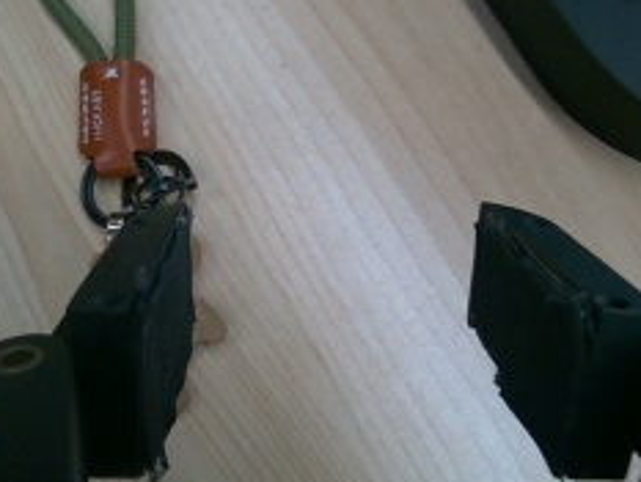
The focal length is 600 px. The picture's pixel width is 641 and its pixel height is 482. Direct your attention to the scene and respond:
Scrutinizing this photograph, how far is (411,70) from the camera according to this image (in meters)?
0.219

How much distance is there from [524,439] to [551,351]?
0.134 metres

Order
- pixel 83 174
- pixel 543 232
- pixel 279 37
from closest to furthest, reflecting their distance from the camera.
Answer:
pixel 543 232, pixel 83 174, pixel 279 37

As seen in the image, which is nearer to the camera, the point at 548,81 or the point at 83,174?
the point at 83,174

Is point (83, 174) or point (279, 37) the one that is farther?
point (279, 37)

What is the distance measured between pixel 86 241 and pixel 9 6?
0.308ft

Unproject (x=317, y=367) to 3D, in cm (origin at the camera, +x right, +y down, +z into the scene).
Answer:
(-0.1, 4.1, 19.6)

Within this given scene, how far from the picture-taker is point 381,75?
0.714 ft

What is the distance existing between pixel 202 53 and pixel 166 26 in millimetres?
17

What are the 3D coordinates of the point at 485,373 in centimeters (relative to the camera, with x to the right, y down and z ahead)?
(5.4, 4.3, 20.2)

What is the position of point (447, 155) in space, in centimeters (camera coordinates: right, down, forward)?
(4.4, -3.0, 21.4)

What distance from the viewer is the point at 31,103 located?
0.202m

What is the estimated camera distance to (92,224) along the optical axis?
0.197 metres

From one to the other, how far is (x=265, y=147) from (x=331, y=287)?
0.054m

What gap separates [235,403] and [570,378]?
0.134 m

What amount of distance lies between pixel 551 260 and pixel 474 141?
0.459ft

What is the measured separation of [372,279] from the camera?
8.01 inches

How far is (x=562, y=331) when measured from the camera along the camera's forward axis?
0.077 meters

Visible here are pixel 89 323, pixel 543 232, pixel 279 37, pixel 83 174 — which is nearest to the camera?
pixel 89 323

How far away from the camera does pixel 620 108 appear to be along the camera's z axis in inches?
7.98

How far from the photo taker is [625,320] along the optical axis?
72mm

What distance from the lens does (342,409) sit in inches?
7.66

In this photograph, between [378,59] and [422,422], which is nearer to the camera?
[422,422]
